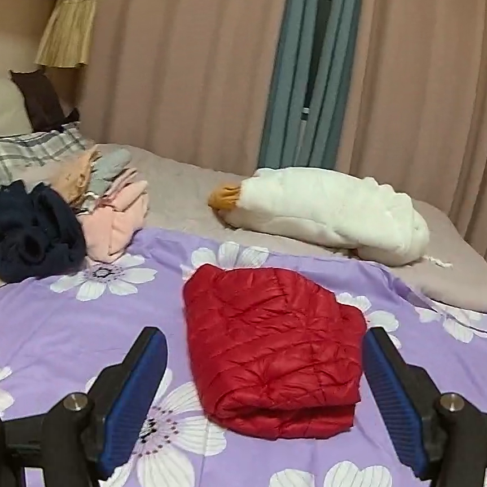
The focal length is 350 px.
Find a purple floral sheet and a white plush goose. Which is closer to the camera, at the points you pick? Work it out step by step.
Purple floral sheet: pixel (131, 303), depth ≈ 63.9 cm
White plush goose: pixel (332, 216), depth ≈ 84.1 cm
Comparison: 63.9 < 84.1
Closer to the camera: purple floral sheet
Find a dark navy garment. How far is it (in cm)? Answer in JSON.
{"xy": [26, 229], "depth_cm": 61.9}
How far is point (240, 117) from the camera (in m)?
1.43
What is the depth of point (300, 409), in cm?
41.7
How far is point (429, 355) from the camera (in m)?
0.61
